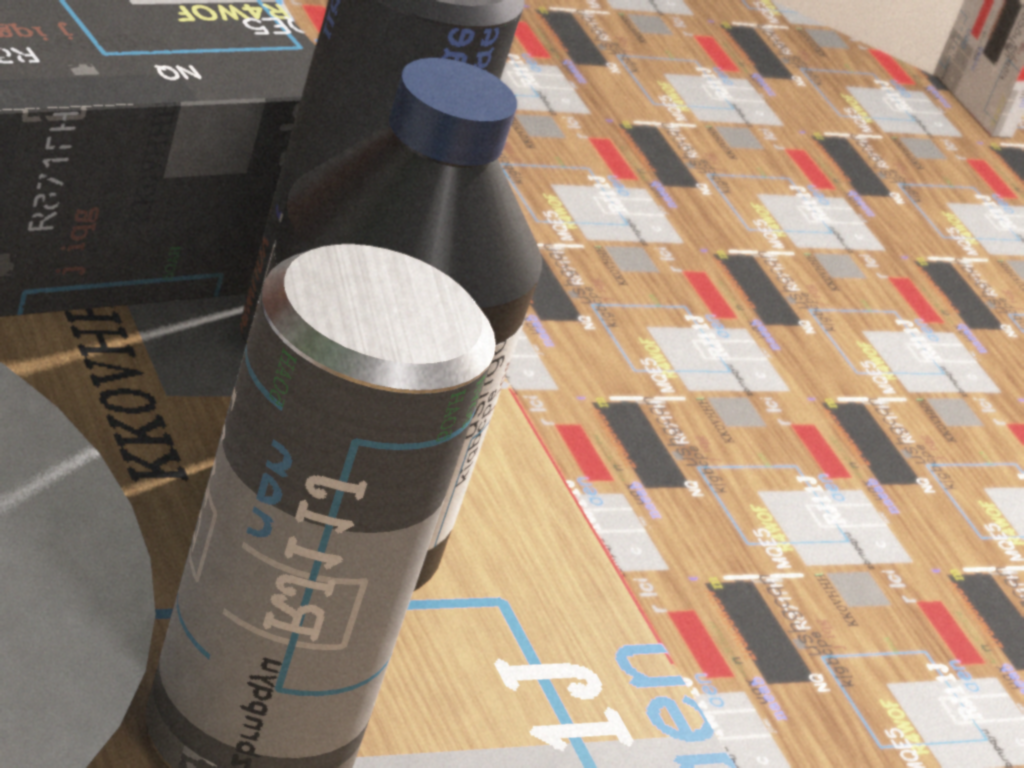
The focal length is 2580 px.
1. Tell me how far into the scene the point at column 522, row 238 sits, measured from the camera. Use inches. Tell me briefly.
About 26.0 in from the camera.
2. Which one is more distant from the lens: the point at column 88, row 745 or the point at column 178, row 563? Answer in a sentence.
The point at column 178, row 563 is more distant.
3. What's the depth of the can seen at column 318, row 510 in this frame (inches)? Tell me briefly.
22.3 in or so.
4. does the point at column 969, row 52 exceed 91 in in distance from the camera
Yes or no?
yes
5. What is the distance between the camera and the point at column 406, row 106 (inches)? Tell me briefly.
Estimated at 25.1 in.
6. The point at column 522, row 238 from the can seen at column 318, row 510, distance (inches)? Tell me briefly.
Estimated: 4.9 in.
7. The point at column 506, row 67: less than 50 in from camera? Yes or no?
no
